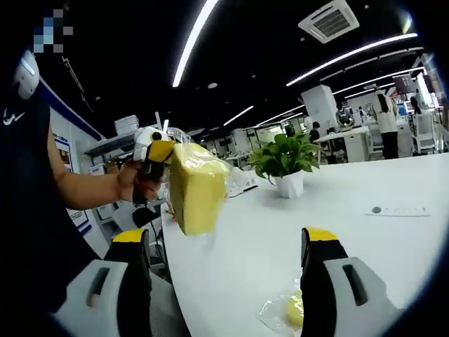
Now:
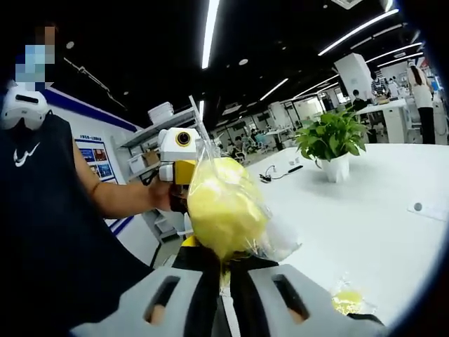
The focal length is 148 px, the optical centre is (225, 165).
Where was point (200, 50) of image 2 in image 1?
[174, 70]
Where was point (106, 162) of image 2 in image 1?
[68, 166]
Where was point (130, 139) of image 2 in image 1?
[94, 147]
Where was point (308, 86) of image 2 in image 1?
[272, 114]
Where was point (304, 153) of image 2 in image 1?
[258, 172]
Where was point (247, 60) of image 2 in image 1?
[216, 84]
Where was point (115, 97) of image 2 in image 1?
[87, 101]
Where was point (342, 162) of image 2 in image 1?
[295, 179]
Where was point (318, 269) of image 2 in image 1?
[274, 272]
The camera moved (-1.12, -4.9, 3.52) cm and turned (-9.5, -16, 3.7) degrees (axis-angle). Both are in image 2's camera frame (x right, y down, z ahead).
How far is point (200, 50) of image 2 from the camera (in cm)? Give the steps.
Same point in image 1: (174, 70)
Lens distortion: too large to triangulate
Estimated depth ≈ 192.6 cm
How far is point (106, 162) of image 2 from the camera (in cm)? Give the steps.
Same point in image 1: (68, 166)
Lens distortion: too large to triangulate
Estimated depth ≈ 166.7 cm
